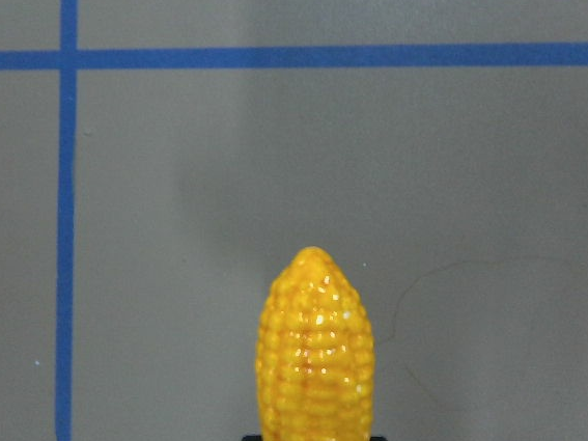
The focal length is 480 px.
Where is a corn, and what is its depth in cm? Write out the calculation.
Location: (314, 351)
Endpoints: (256, 349), (372, 349)
Size in pixels = 372 - 256 = 116 px
True size ≈ 3.5 cm
Distance = focal length * true size / size in pixels = 480 * 3.5 / 116 = 14.5 cm
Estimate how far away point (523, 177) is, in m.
0.218
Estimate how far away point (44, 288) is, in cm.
26.4
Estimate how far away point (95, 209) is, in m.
0.256
